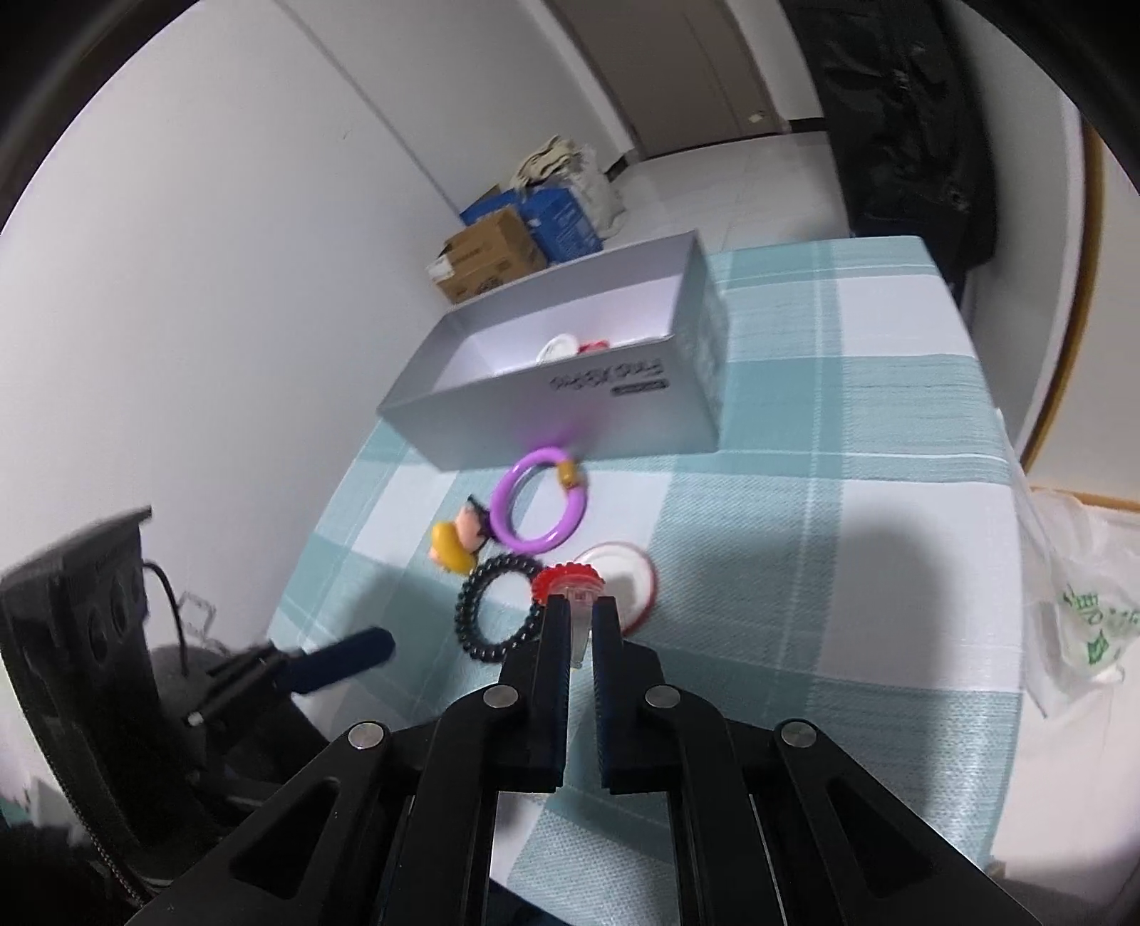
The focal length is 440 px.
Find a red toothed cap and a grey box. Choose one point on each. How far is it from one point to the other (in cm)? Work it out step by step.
Red toothed cap: at (568, 573), depth ≈ 13.4 cm
Grey box: at (472, 399), depth ≈ 20.0 cm
Offset in the image plane ≈ 8.4 cm
Depth offset = 20.0 - 13.4 = 6.6 cm
Distance = √(offset in the image plane² + depth offset²) = √(8.4² + 6.6²) = 10.7 cm
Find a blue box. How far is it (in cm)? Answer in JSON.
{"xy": [552, 214], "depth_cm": 114.5}
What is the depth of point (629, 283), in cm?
22.5
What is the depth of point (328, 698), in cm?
20.9
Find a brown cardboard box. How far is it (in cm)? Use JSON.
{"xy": [496, 252], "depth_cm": 100.7}
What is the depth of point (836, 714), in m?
0.105
